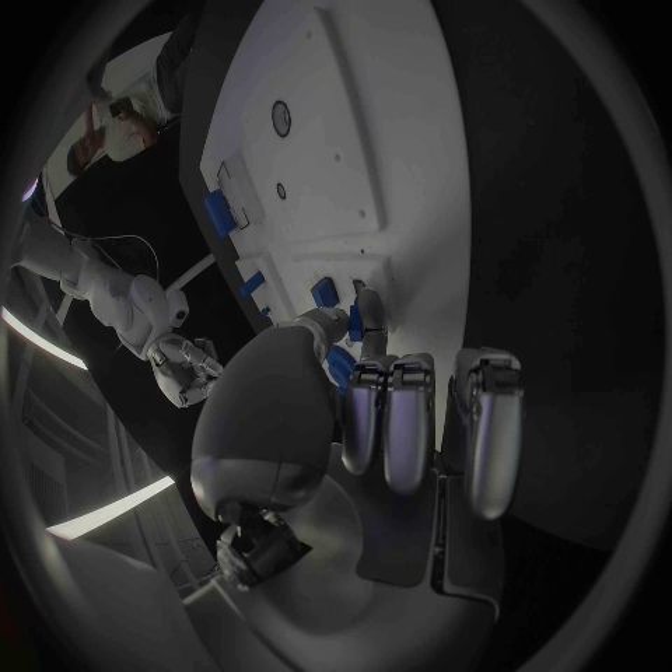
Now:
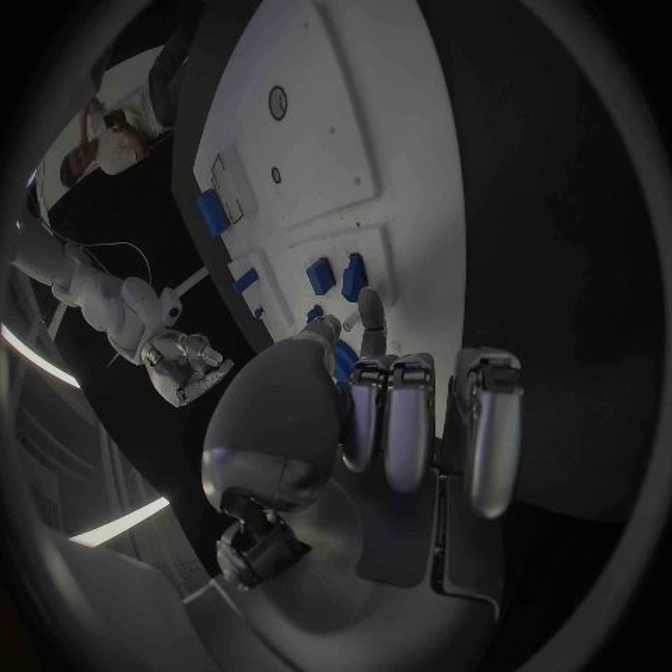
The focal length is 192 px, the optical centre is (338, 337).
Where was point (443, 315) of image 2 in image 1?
[441, 347]
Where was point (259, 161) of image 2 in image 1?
[264, 174]
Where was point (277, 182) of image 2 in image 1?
[283, 198]
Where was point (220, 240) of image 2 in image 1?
[228, 238]
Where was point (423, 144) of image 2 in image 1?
[431, 183]
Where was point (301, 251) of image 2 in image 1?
[306, 266]
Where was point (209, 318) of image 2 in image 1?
[216, 305]
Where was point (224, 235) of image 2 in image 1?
[232, 234]
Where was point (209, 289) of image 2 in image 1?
[217, 276]
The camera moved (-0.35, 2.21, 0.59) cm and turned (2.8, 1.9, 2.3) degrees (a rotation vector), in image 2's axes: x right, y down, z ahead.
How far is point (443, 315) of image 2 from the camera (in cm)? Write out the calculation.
Same point in image 1: (441, 347)
Lens distortion: too large to triangulate
Estimated depth: about 12.9 cm
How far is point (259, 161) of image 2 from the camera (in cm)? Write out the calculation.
Same point in image 1: (264, 174)
Lens distortion: too large to triangulate
Estimated depth: about 14.3 cm
